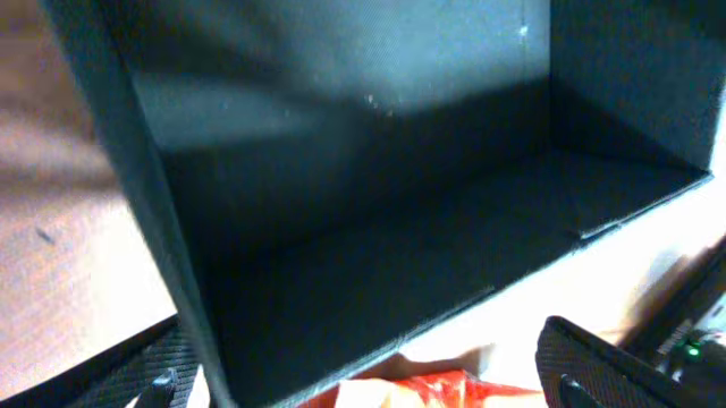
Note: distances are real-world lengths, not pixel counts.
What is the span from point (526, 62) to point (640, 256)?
0.225 meters

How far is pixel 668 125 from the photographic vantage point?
15.6cm

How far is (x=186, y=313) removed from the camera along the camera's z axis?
76 millimetres

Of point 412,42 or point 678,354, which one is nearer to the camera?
point 412,42

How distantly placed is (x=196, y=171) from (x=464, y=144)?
122 mm

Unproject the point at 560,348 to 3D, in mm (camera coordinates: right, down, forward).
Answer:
(44, 33, 83)

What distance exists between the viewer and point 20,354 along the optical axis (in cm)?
12.6

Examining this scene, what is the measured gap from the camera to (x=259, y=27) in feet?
0.414

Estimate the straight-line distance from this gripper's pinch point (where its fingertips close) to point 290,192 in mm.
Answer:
72

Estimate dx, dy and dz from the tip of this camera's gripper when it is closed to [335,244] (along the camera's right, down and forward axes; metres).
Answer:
(-0.011, -0.017, 0.055)

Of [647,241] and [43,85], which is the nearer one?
[43,85]

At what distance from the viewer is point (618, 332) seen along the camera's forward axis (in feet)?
1.074

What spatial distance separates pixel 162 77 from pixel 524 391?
25.4 centimetres

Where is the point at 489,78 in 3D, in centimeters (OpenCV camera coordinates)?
(6.0, -6.1, 17.7)

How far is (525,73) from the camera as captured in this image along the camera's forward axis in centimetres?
18.6

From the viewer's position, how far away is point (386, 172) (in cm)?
16.6

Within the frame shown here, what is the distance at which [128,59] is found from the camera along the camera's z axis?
113mm

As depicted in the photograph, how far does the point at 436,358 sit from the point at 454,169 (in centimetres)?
12.0

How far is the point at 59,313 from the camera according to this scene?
128mm

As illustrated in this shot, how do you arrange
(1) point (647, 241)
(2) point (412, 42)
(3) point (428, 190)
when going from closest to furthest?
(2) point (412, 42), (3) point (428, 190), (1) point (647, 241)

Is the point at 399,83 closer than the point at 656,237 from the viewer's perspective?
Yes

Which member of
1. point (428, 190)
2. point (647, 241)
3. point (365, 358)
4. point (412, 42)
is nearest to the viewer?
point (365, 358)

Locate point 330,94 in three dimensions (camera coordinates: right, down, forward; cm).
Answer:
(-1.4, -4.3, 14.5)

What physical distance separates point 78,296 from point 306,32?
12.5 cm

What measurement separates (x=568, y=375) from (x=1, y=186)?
0.165 metres

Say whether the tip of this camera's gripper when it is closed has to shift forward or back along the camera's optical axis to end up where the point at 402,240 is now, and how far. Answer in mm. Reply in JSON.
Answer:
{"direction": "forward", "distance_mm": 49}

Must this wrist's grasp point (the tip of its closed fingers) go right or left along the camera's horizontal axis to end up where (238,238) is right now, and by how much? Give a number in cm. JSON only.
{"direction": "left", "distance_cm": 4.9}
